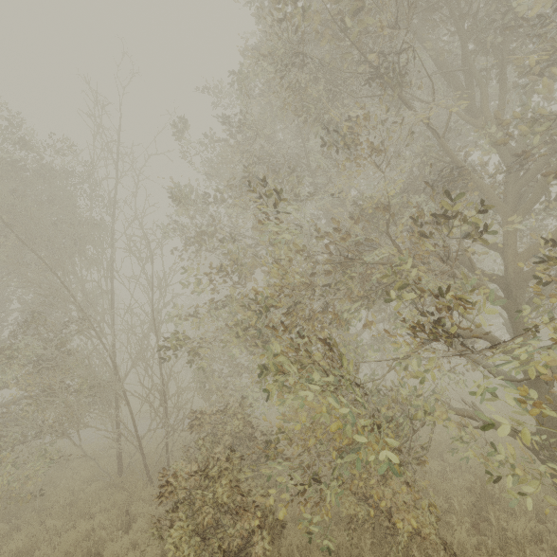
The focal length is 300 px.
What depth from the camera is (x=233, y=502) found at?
580 cm

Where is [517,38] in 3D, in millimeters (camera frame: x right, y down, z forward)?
(4963, -4981, 6132)

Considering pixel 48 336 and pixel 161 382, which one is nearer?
pixel 161 382

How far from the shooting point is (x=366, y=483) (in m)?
6.39

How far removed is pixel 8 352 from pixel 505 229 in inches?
518

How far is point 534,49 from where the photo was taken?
19.7ft

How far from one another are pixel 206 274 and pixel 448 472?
347 inches

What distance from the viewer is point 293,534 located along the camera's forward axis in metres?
6.44

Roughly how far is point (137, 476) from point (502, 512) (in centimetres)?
956

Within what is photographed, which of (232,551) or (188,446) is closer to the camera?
(232,551)

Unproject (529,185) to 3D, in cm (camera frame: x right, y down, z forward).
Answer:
(531, -198, 632)

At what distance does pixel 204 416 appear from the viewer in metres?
8.53

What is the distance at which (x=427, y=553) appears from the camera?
5793 millimetres

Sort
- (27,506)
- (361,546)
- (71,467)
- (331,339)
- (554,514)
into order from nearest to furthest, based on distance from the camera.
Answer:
(331,339) < (361,546) < (554,514) < (27,506) < (71,467)

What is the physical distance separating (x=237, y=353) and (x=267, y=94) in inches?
283

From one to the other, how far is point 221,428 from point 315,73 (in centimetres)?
950

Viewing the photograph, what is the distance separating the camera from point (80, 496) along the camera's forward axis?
30.9 ft

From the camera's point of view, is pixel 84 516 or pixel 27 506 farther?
pixel 27 506

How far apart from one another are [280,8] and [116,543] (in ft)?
37.4

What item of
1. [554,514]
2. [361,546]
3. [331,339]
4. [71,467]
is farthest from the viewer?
[71,467]

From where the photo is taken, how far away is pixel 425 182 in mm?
4492

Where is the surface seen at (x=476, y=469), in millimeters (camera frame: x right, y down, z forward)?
(5708, 5471, 8753)

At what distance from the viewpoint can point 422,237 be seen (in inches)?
188
